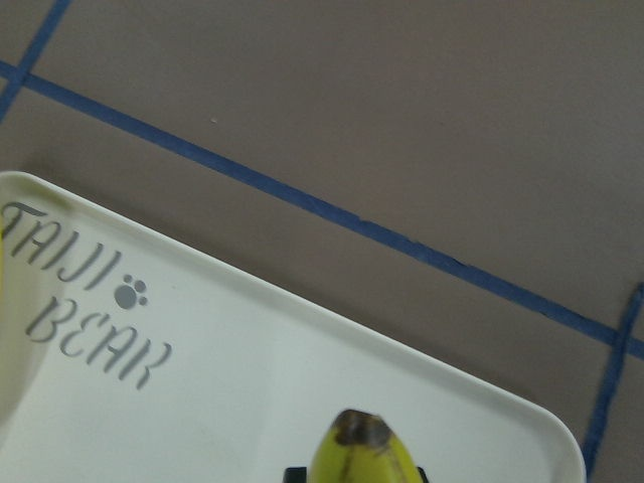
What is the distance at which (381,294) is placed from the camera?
276 mm

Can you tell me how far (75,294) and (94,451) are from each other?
0.291 feet

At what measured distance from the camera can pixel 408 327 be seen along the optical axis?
10.75 inches

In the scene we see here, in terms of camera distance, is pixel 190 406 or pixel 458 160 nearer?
pixel 190 406

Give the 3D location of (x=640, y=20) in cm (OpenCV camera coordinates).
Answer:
(21.1, -14.9, 30.8)

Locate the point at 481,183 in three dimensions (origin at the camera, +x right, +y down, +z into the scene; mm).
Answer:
(98, -37, 288)

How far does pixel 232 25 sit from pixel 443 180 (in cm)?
17.0

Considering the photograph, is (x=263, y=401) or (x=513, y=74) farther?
(x=513, y=74)

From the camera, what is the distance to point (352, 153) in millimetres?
291

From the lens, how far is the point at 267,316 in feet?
0.892

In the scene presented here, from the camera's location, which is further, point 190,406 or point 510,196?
point 510,196

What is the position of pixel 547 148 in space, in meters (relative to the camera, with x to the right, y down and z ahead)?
(0.141, -0.060, 0.292)

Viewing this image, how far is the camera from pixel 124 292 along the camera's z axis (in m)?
0.274

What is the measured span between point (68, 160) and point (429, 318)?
24.0 centimetres

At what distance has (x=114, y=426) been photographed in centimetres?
26.1

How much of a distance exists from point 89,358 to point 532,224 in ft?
0.895

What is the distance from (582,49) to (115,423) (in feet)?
1.204

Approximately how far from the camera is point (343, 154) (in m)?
0.291

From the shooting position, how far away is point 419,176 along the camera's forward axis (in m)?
0.289

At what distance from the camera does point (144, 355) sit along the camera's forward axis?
0.880 ft

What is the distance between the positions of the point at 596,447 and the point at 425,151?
0.645ft
